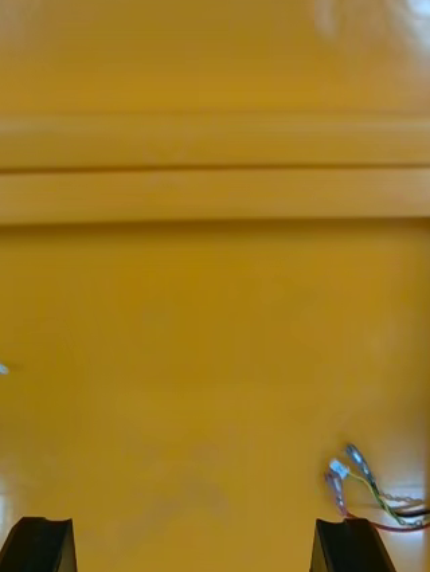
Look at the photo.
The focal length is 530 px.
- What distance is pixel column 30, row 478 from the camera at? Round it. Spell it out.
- Twenty-five centimetres
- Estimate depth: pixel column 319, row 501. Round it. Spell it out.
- Twenty-six centimetres
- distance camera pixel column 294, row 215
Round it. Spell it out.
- Sixteen centimetres
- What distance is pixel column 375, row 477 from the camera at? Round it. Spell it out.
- Twenty-six centimetres
